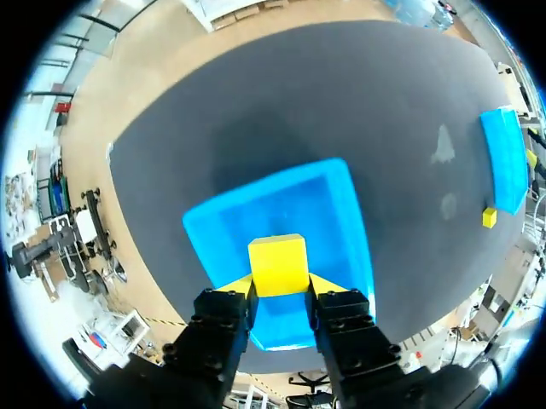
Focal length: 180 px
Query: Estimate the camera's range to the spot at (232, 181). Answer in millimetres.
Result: approximately 227 mm
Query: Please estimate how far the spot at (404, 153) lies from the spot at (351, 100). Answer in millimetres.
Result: approximately 102 mm
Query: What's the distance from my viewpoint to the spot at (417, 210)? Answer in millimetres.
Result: approximately 213 mm
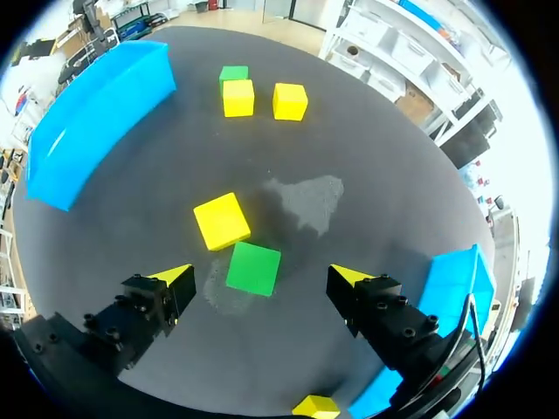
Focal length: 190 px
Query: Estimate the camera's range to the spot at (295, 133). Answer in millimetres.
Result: approximately 176 mm
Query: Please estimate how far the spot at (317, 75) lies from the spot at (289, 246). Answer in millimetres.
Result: approximately 240 mm
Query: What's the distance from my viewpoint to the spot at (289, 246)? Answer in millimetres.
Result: approximately 141 mm
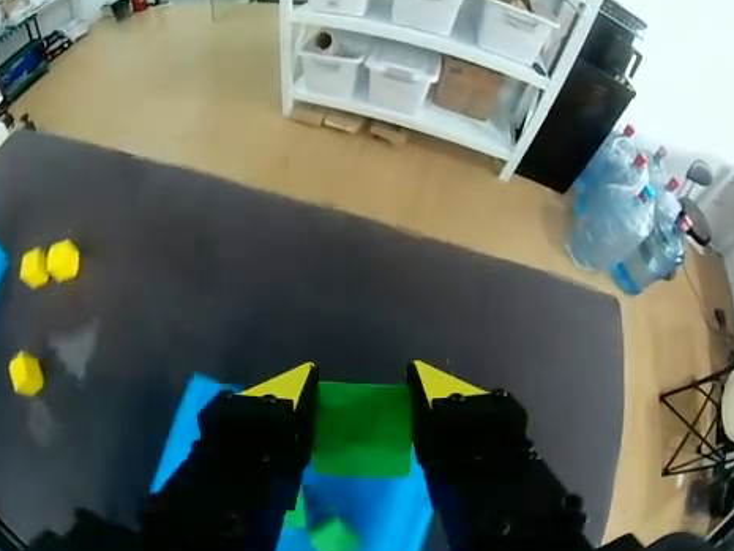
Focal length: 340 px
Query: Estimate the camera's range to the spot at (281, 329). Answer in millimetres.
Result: approximately 289 mm
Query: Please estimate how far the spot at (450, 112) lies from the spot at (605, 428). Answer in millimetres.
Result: approximately 1441 mm
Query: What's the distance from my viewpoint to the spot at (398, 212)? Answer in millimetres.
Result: approximately 1294 mm
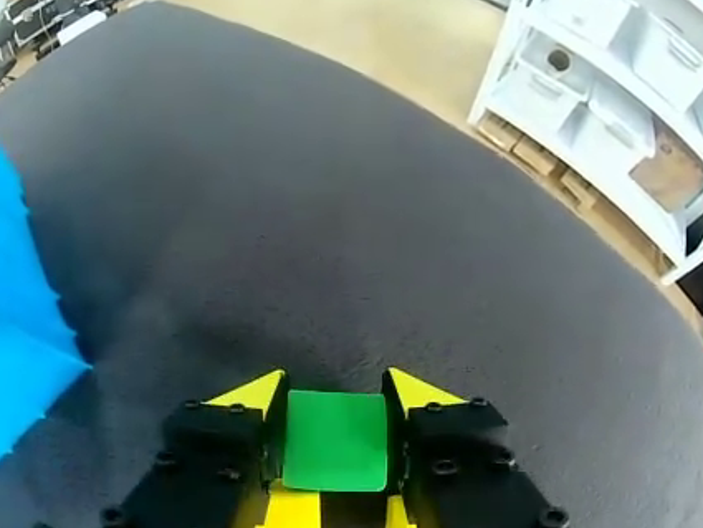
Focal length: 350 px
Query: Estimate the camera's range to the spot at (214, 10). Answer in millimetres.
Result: approximately 1638 mm
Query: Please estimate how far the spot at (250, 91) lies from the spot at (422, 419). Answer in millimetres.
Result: approximately 199 mm
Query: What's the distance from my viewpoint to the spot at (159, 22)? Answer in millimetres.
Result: approximately 244 mm
